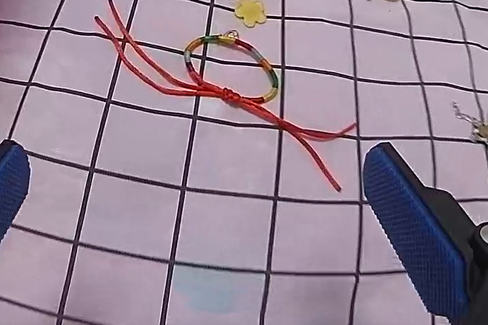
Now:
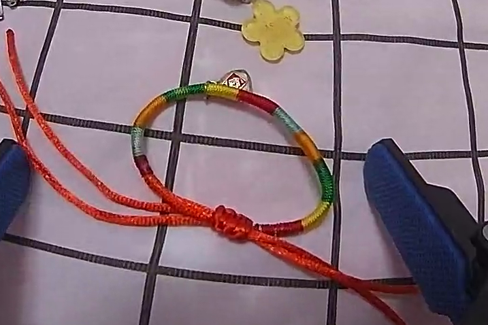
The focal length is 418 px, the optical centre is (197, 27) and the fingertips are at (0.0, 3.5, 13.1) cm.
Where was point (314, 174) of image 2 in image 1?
[269, 76]
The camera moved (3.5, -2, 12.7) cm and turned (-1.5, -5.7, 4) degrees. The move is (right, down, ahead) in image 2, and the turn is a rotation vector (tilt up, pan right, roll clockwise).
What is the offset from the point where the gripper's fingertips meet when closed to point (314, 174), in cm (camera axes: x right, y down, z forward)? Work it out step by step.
Match in image 1: (269, 76)
Lens distortion: too large to triangulate
Depth by eye: about 10.3 cm
Right of the camera: about 3.1 cm
Down from the camera: about 3.9 cm
Offset = (right, down, depth) - fingertips = (3.1, 3.9, 10.3) - (0.0, 3.5, 13.1) = (3.1, 0.4, -2.8) cm
Would closing now pinch that exact spot? maybe
